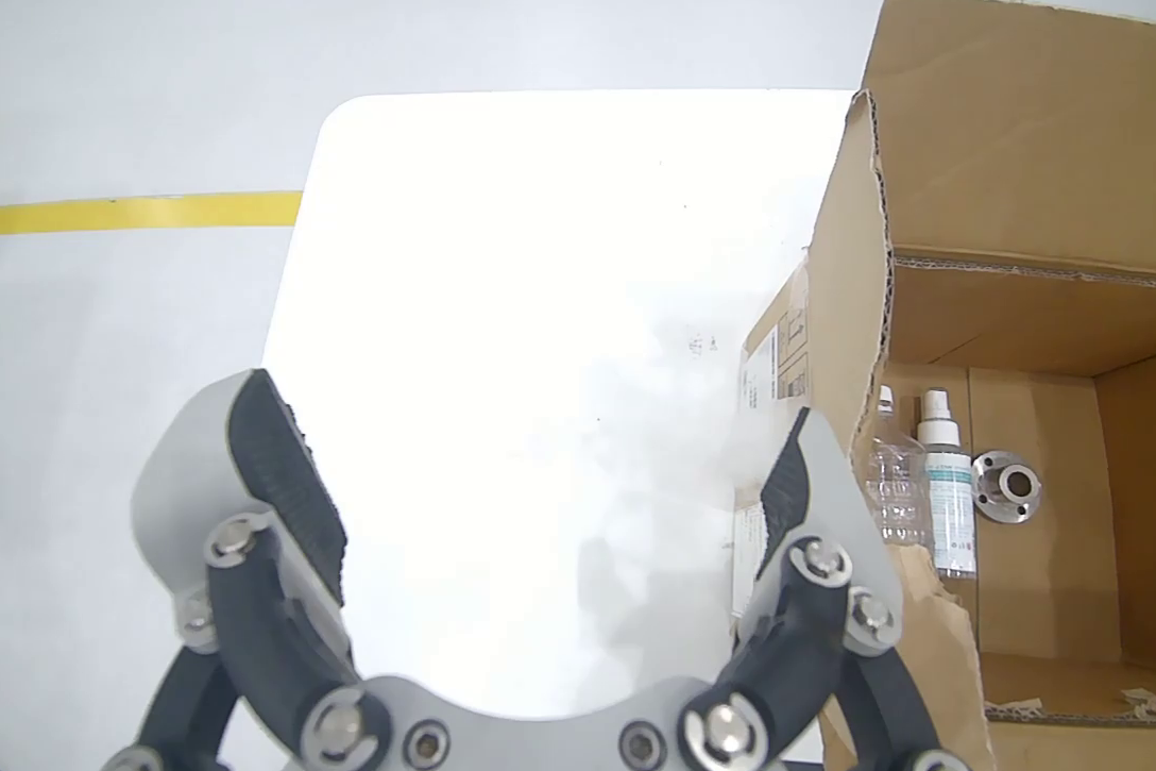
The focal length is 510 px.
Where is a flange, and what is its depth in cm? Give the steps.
Pixel: (1009, 488)
Edges: (1007, 452), (1007, 523)
Apparent size = 523 − 452 = 71 px
Physical size ≈ 5.5 cm
Depth = focal length × physical size ÷ apparent size = 510 × 5.5 ÷ 71 = 39.5 cm
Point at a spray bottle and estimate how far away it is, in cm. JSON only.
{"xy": [946, 486], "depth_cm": 35.5}
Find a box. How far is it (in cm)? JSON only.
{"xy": [1025, 163], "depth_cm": 24.2}
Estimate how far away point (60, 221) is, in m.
1.340
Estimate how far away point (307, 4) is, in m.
1.459
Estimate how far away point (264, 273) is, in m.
1.225
